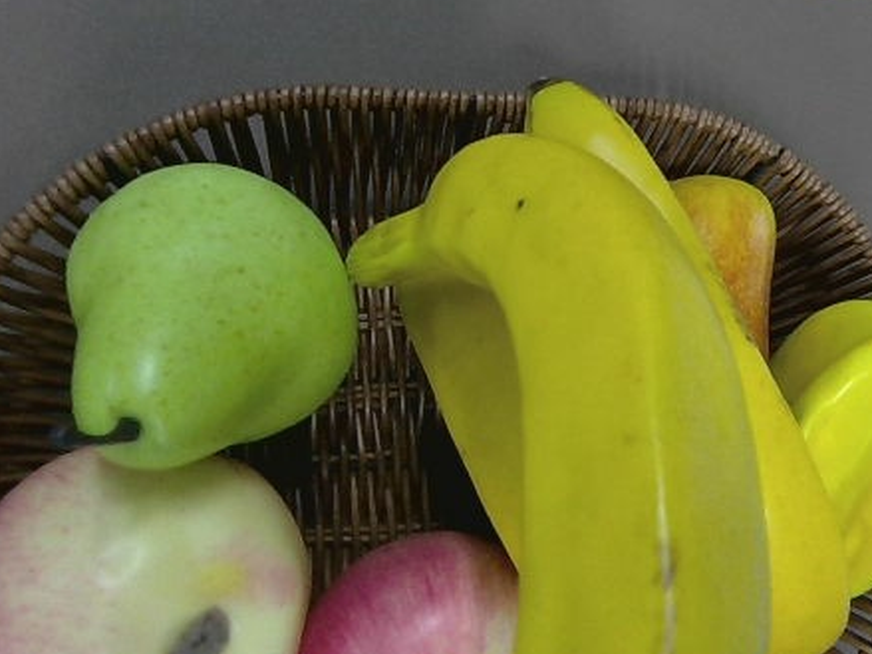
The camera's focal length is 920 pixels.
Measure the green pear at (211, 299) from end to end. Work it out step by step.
Real size ≈ 7.2 cm
Edge pixels: (204, 163), (219, 451)
Size in the image = √((219 − 204)² + (451 − 163)²) = 288 px
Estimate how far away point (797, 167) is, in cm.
31.0
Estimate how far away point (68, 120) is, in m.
0.28
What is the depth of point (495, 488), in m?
0.22
